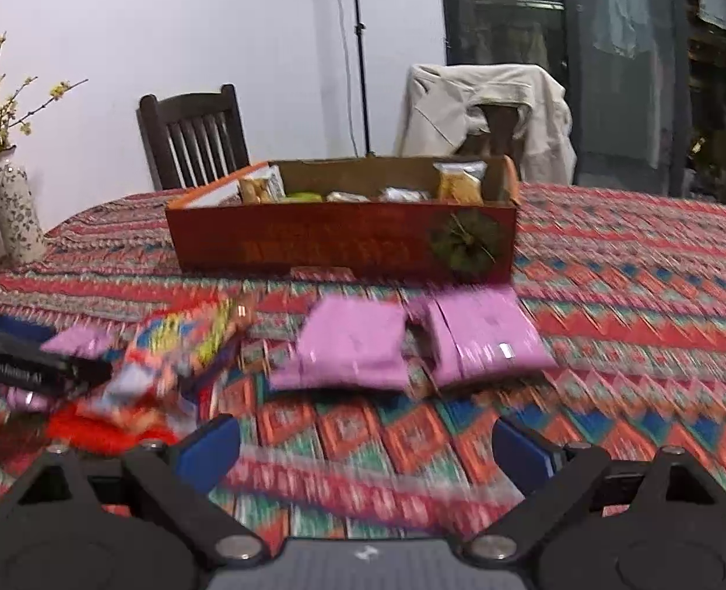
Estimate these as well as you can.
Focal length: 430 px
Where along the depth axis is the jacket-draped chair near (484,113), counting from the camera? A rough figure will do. 47 inches
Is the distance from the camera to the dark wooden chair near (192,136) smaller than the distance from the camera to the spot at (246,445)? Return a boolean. false
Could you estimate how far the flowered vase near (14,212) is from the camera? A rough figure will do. 20 inches
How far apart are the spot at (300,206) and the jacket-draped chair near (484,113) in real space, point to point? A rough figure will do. 41 inches
